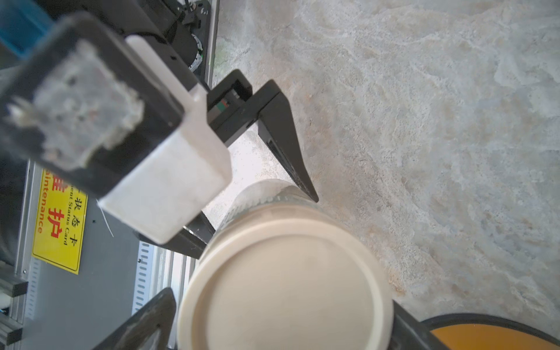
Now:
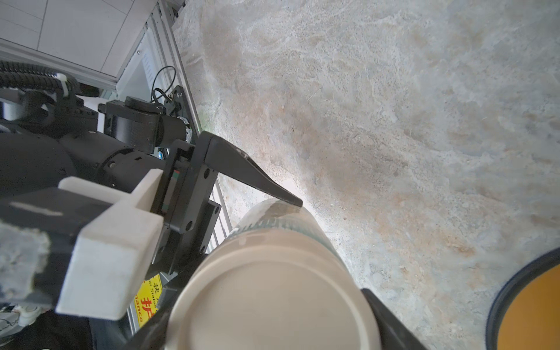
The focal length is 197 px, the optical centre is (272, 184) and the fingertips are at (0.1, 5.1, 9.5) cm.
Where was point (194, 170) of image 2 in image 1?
[245, 114]
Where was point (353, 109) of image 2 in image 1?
[371, 136]
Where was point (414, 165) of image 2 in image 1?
[395, 209]
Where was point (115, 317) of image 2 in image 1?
[161, 242]
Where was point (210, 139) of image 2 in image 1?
[277, 93]
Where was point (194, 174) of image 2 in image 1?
[244, 118]
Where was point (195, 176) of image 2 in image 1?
[244, 120]
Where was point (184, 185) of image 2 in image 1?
[227, 122]
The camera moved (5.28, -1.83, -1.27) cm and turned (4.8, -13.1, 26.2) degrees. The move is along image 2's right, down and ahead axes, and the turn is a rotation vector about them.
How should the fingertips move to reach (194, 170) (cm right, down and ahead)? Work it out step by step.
In image 1: (245, 114)
Lens distortion: small
Without the rotation = (245, 114) rotated by (-4.8, 13.1, -26.2) degrees = (266, 141)
Parallax in x = 266 - 194 = 72 px
Pixels from centre = 266 - 272 = -6 px
Depth = (focal length × move right - pixels from centre × move ahead) / parallax = (197 × 5.28 - (-6) × (-1.27)) / 72 = (1040.16 - 7.62) / 72 = 1032.54 / 72 = 14.3 cm
Right of the camera = (x - centre x) × depth / focal length = (194 - 272) × 14.3 / 197 = -5.7 cm
Down from the camera = (y - centre y) × depth / focal length = (170 - 184) × 14.3 / 197 = -1.0 cm
Offset = (right, down, depth) - fingertips = (-5.7, -1.0, 14.3) - (0.1, 5.1, 9.5) = (-5.8, -6.1, 4.8) cm
Is that point where the fingertips would close? no
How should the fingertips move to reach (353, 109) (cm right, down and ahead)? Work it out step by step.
In image 1: (371, 136)
Lens distortion: small
Without the rotation = (371, 136) rotated by (-4.8, 13.1, -26.2) degrees = (397, 94)
Parallax in x = 397 - 353 = 44 px
Pixels from centre = 397 - 272 = 125 px
Depth = (focal length × move right - pixels from centre × move ahead) / parallax = (197 × 5.28 - 125 × (-1.27)) / 44 = (1040.16 - (-158.75)) / 44 = 1198.91 / 44 = 27.2 cm
Right of the camera ≈ 11.3 cm
Down from the camera ≈ -9.8 cm
Offset = (right, down, depth) - fingertips = (11.3, -9.8, 27.2) - (0.1, 5.1, 9.5) = (11.2, -14.9, 17.7) cm
Is that point where the fingertips would close? no
